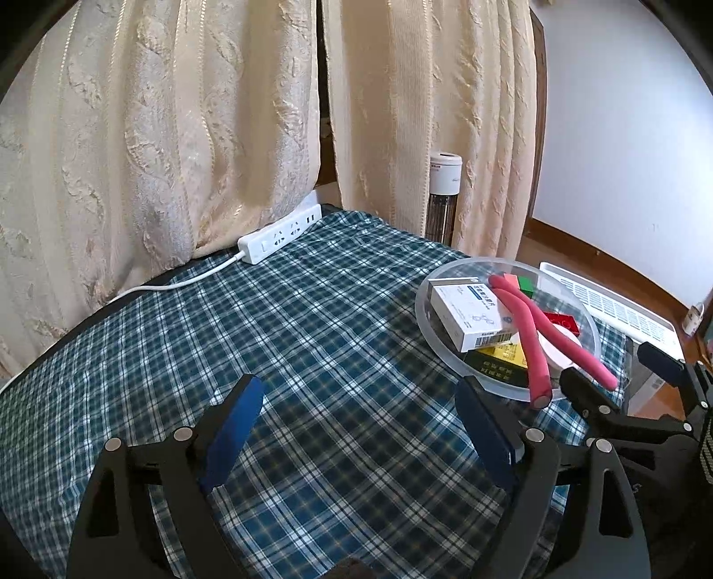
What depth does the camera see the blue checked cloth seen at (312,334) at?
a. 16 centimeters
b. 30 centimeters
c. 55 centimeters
b.
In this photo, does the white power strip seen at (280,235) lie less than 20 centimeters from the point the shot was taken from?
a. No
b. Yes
a.
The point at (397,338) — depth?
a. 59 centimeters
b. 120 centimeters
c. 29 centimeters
c.
